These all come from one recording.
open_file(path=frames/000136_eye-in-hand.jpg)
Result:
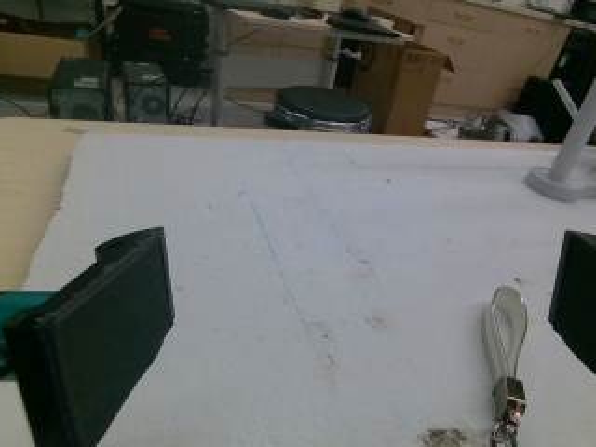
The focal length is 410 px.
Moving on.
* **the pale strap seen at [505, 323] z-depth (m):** 0.23
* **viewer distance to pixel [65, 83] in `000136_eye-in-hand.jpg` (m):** 1.35
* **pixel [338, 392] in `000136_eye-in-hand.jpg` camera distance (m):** 0.19
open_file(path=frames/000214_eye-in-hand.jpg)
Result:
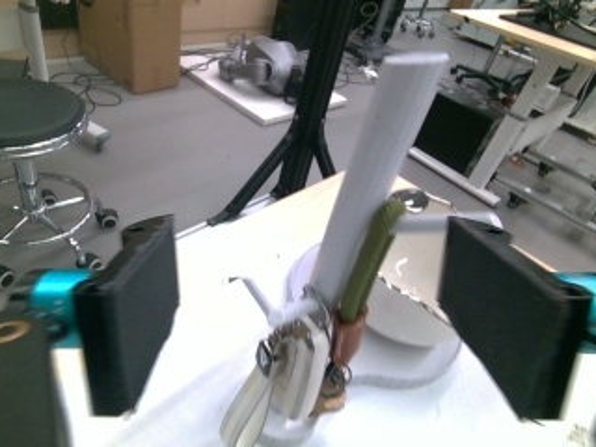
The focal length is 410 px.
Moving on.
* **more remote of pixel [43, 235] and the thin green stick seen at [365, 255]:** pixel [43, 235]
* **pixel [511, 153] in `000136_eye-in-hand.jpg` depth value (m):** 0.53
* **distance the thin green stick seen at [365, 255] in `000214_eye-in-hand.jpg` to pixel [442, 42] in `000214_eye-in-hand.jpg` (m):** 4.67
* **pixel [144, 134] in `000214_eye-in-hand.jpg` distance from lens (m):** 1.72
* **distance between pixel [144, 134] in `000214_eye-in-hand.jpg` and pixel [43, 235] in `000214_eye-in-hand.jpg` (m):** 0.73
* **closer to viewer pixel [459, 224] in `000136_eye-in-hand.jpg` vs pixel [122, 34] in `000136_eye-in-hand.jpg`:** pixel [459, 224] in `000136_eye-in-hand.jpg`
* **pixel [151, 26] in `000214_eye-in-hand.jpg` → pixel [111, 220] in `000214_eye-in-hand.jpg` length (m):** 1.11
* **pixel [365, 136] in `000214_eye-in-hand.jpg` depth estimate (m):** 0.15
